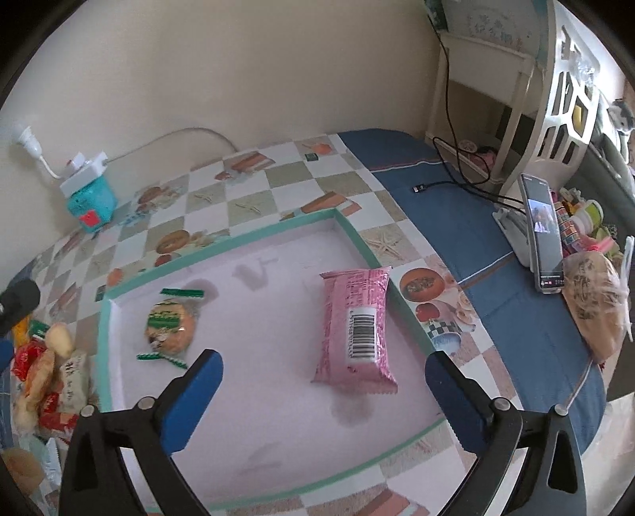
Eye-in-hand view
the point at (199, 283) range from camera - 0.238 meters
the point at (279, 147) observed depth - 0.393 meters
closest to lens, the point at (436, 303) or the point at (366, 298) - The point at (366, 298)
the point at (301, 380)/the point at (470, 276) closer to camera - The point at (301, 380)
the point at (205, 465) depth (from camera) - 0.140 meters
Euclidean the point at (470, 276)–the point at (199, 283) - 0.300 meters
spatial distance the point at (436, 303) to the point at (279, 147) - 0.367 meters
